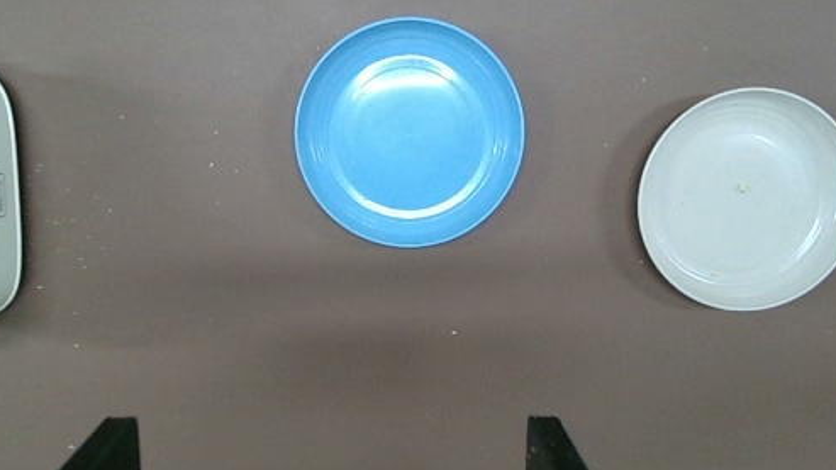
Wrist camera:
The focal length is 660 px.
Q1. How far off is the blue plate from whoever took this picture? No need to be exact. Use a full sentence.
A1. Looking through the camera, the blue plate is about 59 centimeters away.

Q2. will need to grip the blue plate, how wide is it
No need to be exact. Use a full sentence.
A2. The true width of the blue plate is 20 centimeters.

